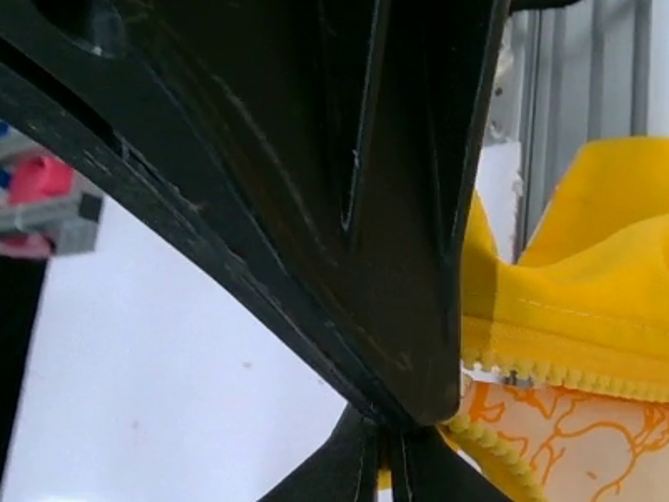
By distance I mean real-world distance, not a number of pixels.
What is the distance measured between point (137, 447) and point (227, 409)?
0.123 meters

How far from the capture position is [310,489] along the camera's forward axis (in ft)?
0.285

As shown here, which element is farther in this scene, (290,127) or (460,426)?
(460,426)

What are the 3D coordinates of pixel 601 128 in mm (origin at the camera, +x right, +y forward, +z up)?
(176, 425, 81)

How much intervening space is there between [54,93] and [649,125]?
0.401 metres

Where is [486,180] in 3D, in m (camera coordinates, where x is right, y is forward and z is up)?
(0.108, 0.461, 0.050)

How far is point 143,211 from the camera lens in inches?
3.55

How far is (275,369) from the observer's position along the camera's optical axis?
53.8cm

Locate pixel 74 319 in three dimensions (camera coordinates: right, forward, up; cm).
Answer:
(-28.8, 75.1, -7.8)

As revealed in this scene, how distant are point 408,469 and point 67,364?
714 millimetres

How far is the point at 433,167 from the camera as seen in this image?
0.106 m

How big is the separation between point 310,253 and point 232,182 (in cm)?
1.5

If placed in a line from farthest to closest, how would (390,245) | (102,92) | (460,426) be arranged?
(460,426), (390,245), (102,92)

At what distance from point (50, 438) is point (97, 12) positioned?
74.6 centimetres

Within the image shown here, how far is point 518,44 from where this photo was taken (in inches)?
18.82

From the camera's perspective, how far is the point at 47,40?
69 millimetres

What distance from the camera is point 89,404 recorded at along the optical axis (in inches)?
27.12

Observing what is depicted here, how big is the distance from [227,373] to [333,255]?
50.4 cm

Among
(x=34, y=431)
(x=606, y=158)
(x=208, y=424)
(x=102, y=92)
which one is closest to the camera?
(x=102, y=92)

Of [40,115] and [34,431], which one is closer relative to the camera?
[40,115]

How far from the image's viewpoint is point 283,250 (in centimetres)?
8.3

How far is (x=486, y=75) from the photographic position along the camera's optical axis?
0.100m
